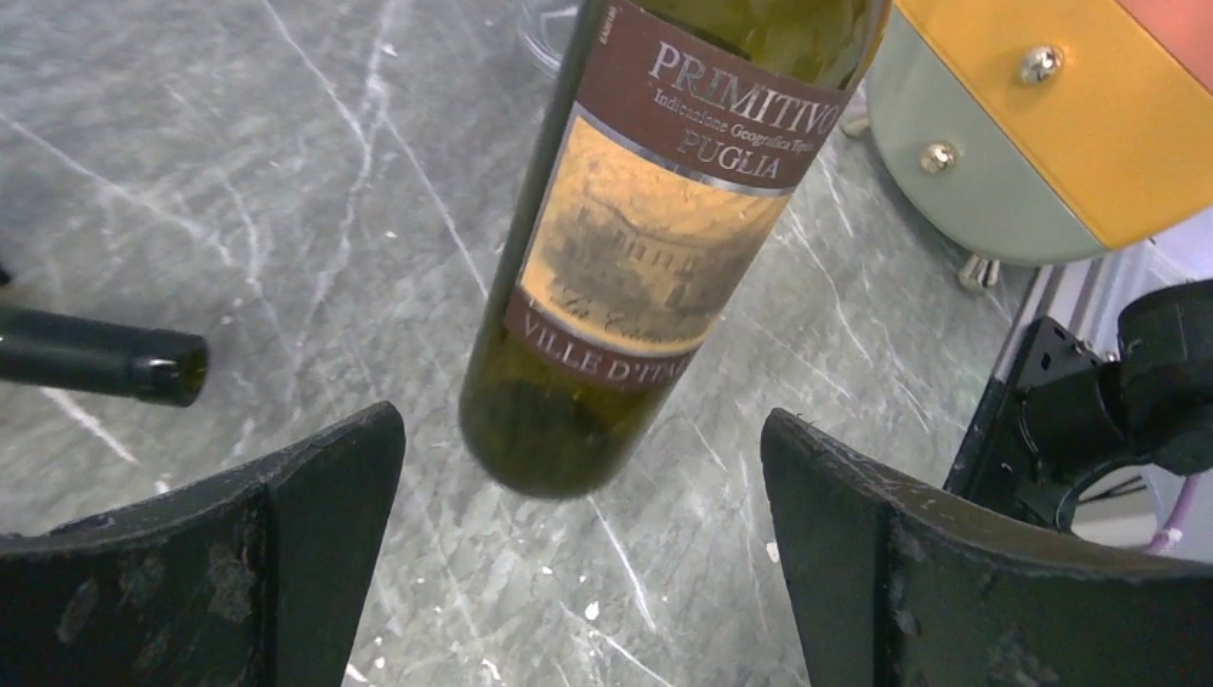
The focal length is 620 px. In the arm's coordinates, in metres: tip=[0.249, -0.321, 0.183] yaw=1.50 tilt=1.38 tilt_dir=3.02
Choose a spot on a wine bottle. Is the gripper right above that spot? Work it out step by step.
Wine bottle: pixel (705, 85)
Going straight down, the gripper lands at: (488, 543)
Gap right in the image ≈ 0.013 m
Gap up in the image ≈ 0.061 m
Image right, in the arm's axes = (cos(yaw), sin(yaw)) = (cos(1.50), sin(1.50)) = (0.071, 0.997)
Image up, in the arm's axes = (-sin(yaw), cos(yaw)) = (-0.997, 0.071)
Move = gap right × image right + gap up × image up = 0.013 × (0.071, 0.997) + 0.061 × (-0.997, 0.071) = (-0.060, 0.017) m
Target = tip + move = (0.249, -0.321) + (-0.060, 0.017) = (0.189, -0.304) m
Distance to move = √((-0.060)² + 0.017²) = 0.062 m
Lined up (within 0.02 m)? 0.062 ≥ 0.02, so no
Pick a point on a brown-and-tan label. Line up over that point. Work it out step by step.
Brown-and-tan label: pixel (697, 132)
Going straight down, the gripper lands at: (488, 543)
Gap right in the image ≈ 0.014 m
Gap up in the image ≈ 0.056 m
Image right, in the arm's axes = (cos(yaw), sin(yaw)) = (cos(1.50), sin(1.50)) = (0.071, 0.997)
Image up, in the arm's axes = (-sin(yaw), cos(yaw)) = (-0.997, 0.071)
Move = gap right × image right + gap up × image up = 0.014 × (0.071, 0.997) + 0.056 × (-0.997, 0.071) = (-0.055, 0.018) m
Target = tip + move = (0.249, -0.321) + (-0.055, 0.018) = (0.194, -0.303) m
Distance to move = √((-0.055)² + 0.018²) = 0.058 m
Lined up before the move (within 0.02 m)? 0.058 ≥ 0.02, so no
